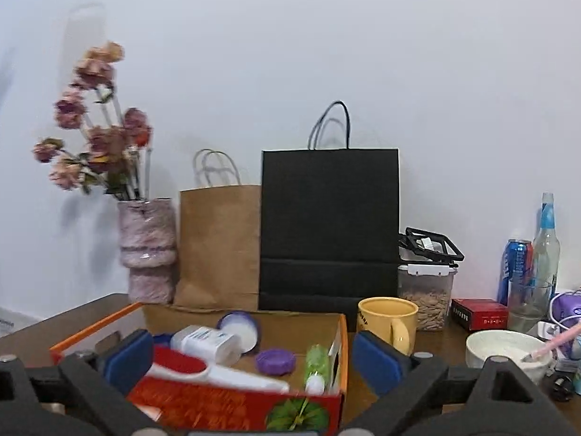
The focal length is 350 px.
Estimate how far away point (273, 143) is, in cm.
72.0
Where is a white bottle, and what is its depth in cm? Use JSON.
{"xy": [207, 342], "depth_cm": 46.7}
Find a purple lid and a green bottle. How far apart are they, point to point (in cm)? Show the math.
Purple lid: at (276, 361), depth ~ 45.1 cm
Green bottle: at (315, 365), depth ~ 42.2 cm
Difference across the image ~ 4.8 cm
Depth difference = 45.1 - 42.2 = 2.9 cm
Total distance = sqrt(difference across the image**2 + depth difference**2) = sqrt(4.8**2 + 2.9**2) = 5.6 cm
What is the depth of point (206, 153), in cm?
77.1
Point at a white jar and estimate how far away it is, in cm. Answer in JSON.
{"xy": [241, 327], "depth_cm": 51.2}
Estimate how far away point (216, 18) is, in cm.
71.2
